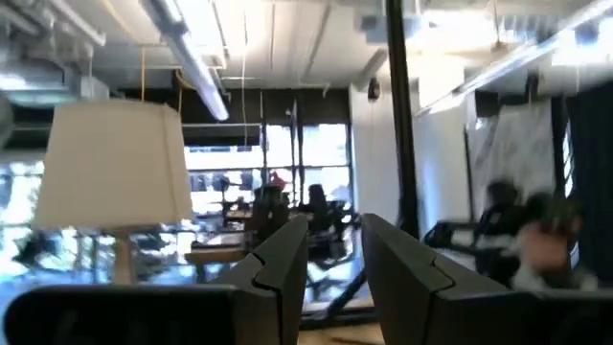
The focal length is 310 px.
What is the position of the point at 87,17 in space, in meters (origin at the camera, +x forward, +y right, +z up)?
(3.024, -2.178, 1.559)

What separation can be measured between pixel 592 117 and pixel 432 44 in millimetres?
1423

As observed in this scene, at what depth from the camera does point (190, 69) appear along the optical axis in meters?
3.289

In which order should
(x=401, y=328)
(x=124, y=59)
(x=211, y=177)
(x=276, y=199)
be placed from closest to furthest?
(x=401, y=328) < (x=276, y=199) < (x=124, y=59) < (x=211, y=177)

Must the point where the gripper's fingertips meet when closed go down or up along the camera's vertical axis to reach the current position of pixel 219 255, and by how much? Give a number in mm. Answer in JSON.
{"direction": "down", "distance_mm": 435}

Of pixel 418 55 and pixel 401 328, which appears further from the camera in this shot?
pixel 418 55

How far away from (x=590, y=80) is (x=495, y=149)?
87.3cm

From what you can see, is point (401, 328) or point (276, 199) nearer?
point (401, 328)

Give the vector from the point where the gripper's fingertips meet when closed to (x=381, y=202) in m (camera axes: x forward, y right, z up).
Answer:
(4.050, 0.967, -0.339)

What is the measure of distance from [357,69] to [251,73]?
1399mm

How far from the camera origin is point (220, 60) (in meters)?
3.628

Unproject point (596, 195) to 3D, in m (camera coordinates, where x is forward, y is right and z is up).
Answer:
(2.189, 2.051, -0.143)

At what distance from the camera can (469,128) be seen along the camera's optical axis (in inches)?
129.93

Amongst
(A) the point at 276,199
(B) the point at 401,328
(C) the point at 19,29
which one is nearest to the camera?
(B) the point at 401,328

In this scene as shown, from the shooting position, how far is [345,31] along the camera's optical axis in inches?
131.84

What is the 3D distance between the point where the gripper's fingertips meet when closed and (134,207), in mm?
489

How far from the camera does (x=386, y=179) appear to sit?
4.201 m

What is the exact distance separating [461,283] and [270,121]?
14.841 ft

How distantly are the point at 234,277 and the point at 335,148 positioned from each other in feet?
14.446

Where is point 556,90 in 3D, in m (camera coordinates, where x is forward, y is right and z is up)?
(2.668, 2.160, 0.743)

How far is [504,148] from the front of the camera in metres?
2.960

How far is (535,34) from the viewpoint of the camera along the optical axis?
2.804 metres

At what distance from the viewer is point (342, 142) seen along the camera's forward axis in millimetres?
4436

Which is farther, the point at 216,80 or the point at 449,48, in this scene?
the point at 216,80

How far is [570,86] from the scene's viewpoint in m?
2.587

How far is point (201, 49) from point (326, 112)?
6.164 ft

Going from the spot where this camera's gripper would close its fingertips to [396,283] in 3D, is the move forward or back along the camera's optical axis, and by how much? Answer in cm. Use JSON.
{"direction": "back", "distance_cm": 3.3}
